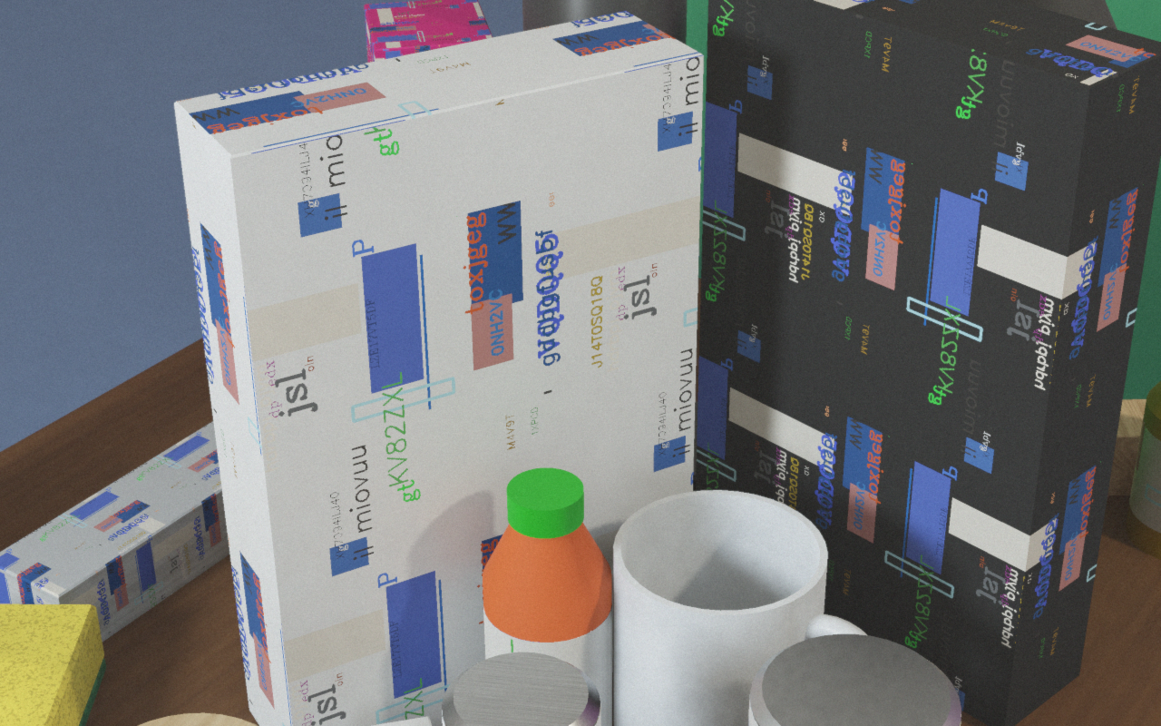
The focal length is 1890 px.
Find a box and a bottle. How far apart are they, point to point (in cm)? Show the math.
Box: at (436, 336), depth: about 71.5 cm
Bottle: at (551, 581), depth: about 72.8 cm
Difference in the image plane: about 10.4 cm
Depth difference = 72.8 - 71.5 = 1.3 cm
Distance = sqrt(difference in the image plane^2 + depth difference^2) = sqrt(10.4^2 + 1.3^2) = 10.5 cm
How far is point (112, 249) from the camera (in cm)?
302.1
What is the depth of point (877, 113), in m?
0.735
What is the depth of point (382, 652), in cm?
77.1
